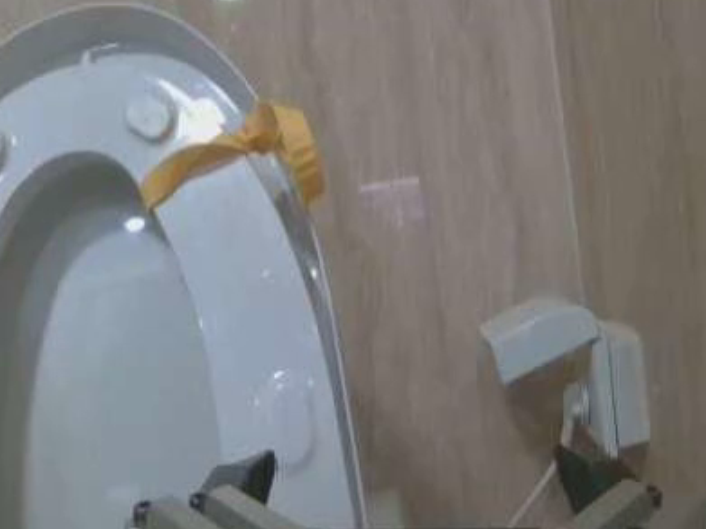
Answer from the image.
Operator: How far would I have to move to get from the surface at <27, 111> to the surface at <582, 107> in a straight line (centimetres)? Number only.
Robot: 58.6
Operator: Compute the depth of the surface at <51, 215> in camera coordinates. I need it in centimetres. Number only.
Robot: 47.5
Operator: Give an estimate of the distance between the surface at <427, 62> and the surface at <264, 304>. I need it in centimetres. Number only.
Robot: 41.4
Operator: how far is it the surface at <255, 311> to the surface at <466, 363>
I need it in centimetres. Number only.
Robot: 37.0
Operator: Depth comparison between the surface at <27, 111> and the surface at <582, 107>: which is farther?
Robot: surface at <582, 107>
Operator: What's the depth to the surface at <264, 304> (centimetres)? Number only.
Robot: 40.5
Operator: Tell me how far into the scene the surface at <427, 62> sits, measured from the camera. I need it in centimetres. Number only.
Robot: 72.9
